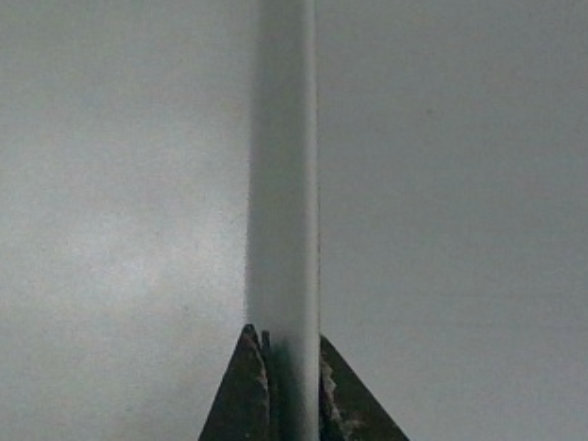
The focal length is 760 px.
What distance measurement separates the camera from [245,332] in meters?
0.096

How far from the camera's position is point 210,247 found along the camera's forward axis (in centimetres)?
11.1

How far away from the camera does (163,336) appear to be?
10.5cm

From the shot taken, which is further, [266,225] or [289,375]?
[266,225]

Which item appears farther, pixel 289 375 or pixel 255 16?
pixel 255 16

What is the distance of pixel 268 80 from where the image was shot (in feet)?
0.391

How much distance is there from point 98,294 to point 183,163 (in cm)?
2.4

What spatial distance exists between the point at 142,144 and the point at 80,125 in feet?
0.036

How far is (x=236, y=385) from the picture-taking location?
0.085 meters

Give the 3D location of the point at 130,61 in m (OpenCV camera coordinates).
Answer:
(-0.027, -0.027, 0.123)

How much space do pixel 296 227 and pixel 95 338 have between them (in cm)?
3.4

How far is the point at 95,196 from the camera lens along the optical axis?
0.114 meters

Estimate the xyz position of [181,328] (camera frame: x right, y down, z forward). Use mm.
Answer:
(-16, 15, 106)

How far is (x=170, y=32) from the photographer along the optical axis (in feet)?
0.411

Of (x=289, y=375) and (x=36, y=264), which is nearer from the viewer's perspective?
(x=289, y=375)

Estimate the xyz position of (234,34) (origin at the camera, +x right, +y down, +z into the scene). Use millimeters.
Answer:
(-10, -31, 126)

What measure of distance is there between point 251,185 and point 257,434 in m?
0.046

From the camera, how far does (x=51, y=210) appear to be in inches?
4.45

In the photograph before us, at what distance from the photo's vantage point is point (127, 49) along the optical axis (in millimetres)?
124

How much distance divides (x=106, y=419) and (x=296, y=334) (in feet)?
0.108
